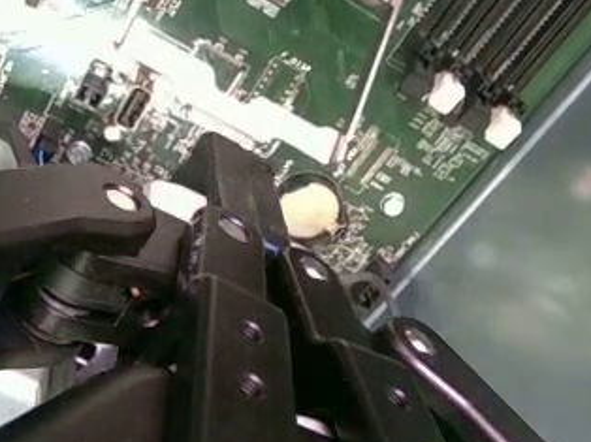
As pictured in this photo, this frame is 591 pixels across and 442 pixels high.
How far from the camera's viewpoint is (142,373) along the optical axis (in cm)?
8.5

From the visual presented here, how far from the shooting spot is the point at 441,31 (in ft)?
0.72

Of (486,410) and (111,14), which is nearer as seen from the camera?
(486,410)

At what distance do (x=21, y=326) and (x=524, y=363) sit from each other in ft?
0.44

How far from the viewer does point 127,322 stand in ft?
0.37

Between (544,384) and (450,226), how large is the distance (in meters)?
0.07

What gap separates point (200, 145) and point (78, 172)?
50mm

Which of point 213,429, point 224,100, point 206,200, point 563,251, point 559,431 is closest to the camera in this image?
point 213,429

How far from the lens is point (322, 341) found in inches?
4.26

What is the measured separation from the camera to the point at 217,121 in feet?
0.75

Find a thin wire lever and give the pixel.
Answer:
(379, 59)

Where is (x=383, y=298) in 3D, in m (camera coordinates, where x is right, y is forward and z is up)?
(0.029, 0.260, -0.026)

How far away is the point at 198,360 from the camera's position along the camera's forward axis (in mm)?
83

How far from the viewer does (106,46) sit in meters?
0.21

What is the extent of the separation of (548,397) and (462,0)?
108 mm

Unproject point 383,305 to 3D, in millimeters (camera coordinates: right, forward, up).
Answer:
(29, 261, -29)

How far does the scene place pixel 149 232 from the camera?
0.369 ft

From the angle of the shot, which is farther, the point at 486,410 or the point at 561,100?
the point at 561,100
